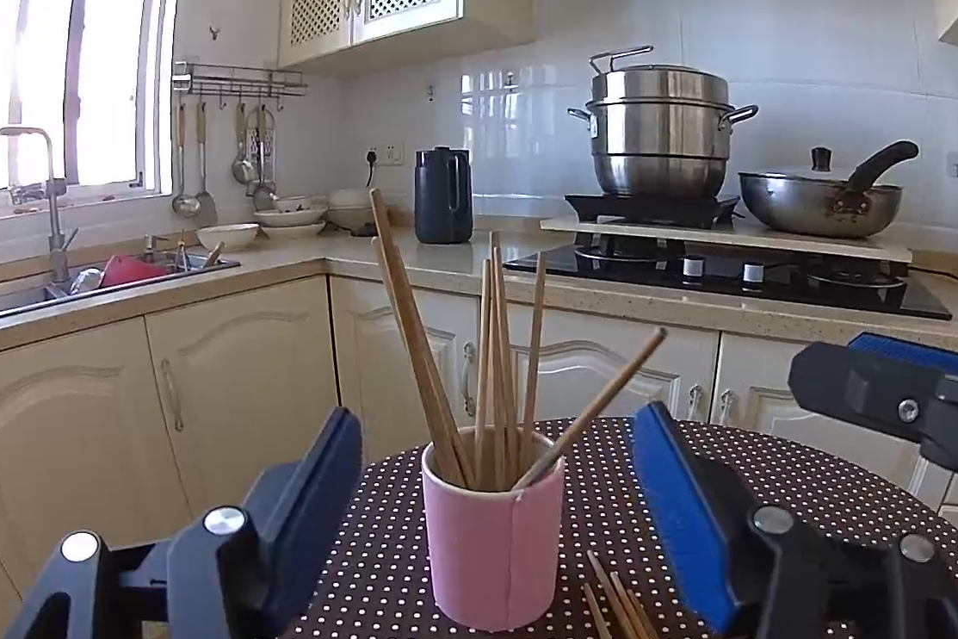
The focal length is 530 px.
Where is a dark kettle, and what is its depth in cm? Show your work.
Location: (444, 195)
Edge pixels: (413, 195), (472, 195)
Apparent size = 472 − 413 = 59 px
Real size ≈ 14.2 cm
Depth = focal length × real size / apparent size = 530 × 14.2 / 59 = 127.6 cm
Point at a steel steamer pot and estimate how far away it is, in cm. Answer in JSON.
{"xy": [664, 135], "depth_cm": 88.8}
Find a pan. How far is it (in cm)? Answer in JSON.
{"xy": [823, 200], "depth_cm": 70.5}
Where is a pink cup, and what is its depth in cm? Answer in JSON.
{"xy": [493, 553], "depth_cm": 26.1}
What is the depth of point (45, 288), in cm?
89.6
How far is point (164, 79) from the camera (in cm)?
123.7
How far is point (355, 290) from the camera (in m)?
1.084
